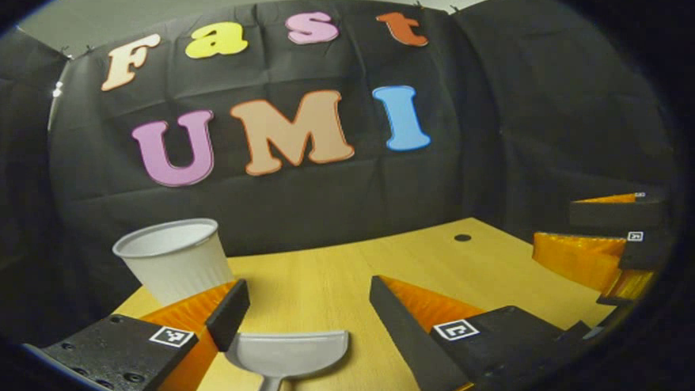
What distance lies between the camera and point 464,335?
0.070 m

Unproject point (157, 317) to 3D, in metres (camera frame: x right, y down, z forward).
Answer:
(-0.080, 0.064, 0.075)

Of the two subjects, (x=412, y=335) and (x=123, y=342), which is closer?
(x=123, y=342)

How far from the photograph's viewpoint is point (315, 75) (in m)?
0.654

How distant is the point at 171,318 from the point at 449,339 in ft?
0.373

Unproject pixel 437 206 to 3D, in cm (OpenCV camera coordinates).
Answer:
(31.4, 4.6, 83.1)

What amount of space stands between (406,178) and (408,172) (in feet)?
0.078

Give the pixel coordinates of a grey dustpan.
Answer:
(286, 358)

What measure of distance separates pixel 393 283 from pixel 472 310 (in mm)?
52

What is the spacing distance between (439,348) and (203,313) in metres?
0.100

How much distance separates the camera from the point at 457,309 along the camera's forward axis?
10.1cm

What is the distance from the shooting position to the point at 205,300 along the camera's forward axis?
0.106m

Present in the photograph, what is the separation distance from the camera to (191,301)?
0.099m

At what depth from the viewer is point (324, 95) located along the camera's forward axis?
674 mm

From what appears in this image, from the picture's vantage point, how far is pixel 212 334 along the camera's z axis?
8.2 centimetres

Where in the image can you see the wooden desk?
(430, 257)

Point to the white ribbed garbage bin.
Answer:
(177,257)

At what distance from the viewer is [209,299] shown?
108mm
